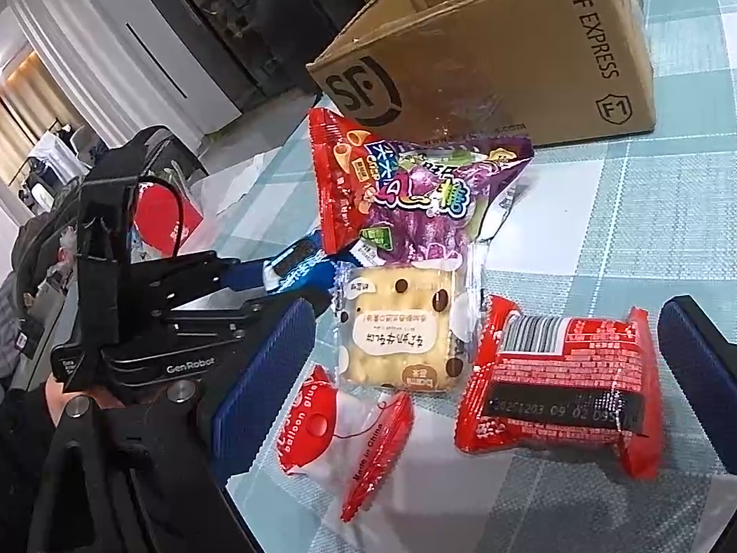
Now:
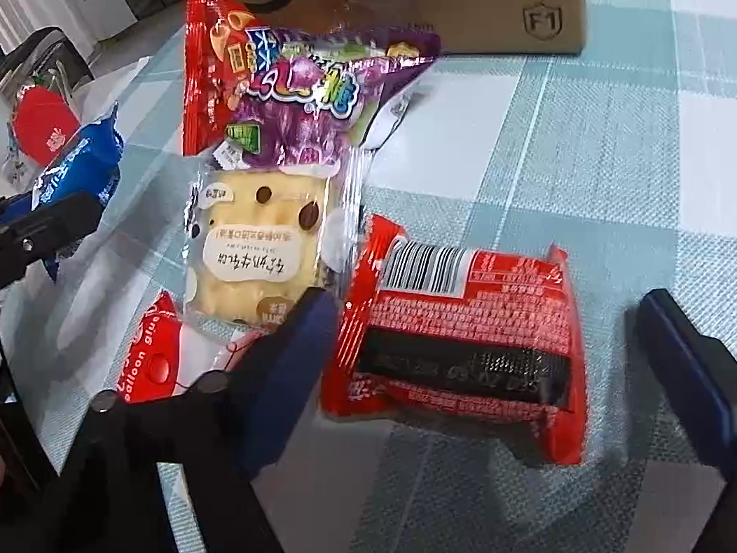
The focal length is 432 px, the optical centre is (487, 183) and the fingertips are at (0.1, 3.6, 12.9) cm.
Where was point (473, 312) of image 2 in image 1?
[568, 365]
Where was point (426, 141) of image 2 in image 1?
[531, 228]
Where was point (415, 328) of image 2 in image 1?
[526, 380]
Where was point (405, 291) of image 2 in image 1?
[518, 353]
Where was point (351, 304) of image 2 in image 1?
[478, 367]
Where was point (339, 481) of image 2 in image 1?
[469, 501]
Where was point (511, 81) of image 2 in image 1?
[597, 165]
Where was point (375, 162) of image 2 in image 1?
[490, 250]
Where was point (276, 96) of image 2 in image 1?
[401, 205]
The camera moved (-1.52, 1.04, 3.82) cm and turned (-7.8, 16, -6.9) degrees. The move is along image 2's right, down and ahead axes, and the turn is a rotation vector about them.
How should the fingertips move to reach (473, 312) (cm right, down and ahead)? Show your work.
In image 1: (568, 365)
Lens distortion: too large to triangulate
Depth by eye ≈ 11.3 cm
Right of the camera = (x - centre x) * depth / focal length = (473 - 487) * 11.3 / 432 = -0.4 cm
Down from the camera = (y - centre y) * depth / focal length = (312 - 183) * 11.3 / 432 = 3.4 cm
Offset = (right, down, depth) - fingertips = (-0.4, 3.4, 11.3) - (0.1, 3.6, 12.9) = (-0.5, -0.2, -1.6) cm
Would closing now pinch that exact spot? yes
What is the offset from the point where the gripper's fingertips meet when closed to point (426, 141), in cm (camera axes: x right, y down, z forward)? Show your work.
In image 1: (531, 228)
Lens distortion: small
Corrected for the turn = (531, 228) rotated by (7.8, -16, 6.9) degrees = (407, 167)
Parallax in y = 167 - 141 = 26 px
Pixels from centre = 167 - 183 = -16 px
Depth = (focal length * move down - pixels from centre * move ahead) / parallax = (432 * 1.04 - (-16) * 3.82) / 26 = (449.28 - (-61.12)) / 26 = 510.4 / 26 = 19.6 cm
Right of the camera = (x - centre x) * depth / focal length = (426 - 487) * 19.6 / 432 = -2.8 cm
Down from the camera = (y - centre y) * depth / focal length = (141 - 183) * 19.6 / 432 = -1.9 cm
Offset = (right, down, depth) - fingertips = (-2.8, -1.9, 19.6) - (0.1, 3.6, 12.9) = (-2.9, -5.5, 6.7) cm
Would closing now pinch that exact spot? no
